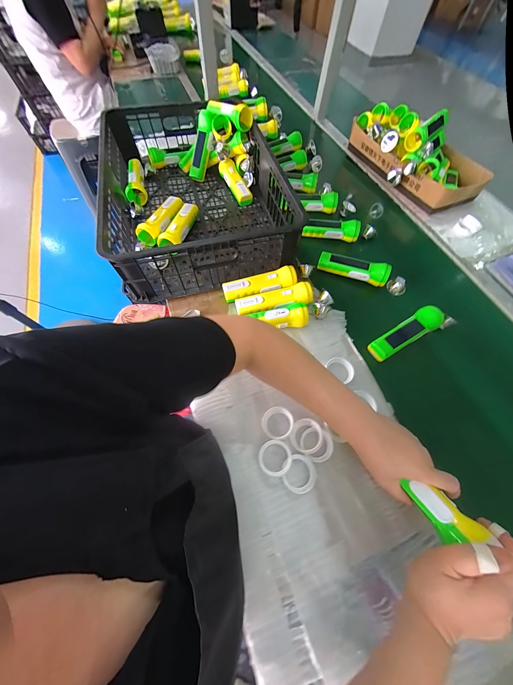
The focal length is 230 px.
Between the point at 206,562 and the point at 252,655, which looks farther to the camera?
the point at 252,655

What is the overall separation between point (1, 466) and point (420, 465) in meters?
0.376

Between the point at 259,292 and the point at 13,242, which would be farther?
the point at 13,242

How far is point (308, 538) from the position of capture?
13.38 inches

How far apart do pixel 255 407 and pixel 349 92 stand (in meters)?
1.353

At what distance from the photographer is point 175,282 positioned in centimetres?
52.2

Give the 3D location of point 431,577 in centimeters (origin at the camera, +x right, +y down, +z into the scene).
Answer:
(18.3, 24.6, 24.1)

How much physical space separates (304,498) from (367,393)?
0.685 ft

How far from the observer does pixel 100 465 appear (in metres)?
0.150

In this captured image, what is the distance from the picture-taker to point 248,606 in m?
0.304

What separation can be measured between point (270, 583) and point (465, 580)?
22.7 centimetres

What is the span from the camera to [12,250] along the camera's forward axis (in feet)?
4.001

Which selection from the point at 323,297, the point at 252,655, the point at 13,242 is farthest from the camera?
the point at 13,242

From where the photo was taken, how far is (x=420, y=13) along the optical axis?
1.302 m

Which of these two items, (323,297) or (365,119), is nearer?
(323,297)

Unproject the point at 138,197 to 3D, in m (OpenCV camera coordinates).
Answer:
(-0.296, -0.366, 0.578)

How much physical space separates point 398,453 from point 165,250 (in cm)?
45.7

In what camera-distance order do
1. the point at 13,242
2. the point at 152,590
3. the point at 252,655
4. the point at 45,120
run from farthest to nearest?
the point at 13,242, the point at 45,120, the point at 252,655, the point at 152,590

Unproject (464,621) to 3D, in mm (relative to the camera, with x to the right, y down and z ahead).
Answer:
(206, 276, 227)

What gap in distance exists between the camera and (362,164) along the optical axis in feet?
2.266

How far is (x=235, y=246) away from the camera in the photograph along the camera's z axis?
1.424 ft

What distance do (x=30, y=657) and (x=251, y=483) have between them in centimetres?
28.2

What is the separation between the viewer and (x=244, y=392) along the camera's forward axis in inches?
16.87
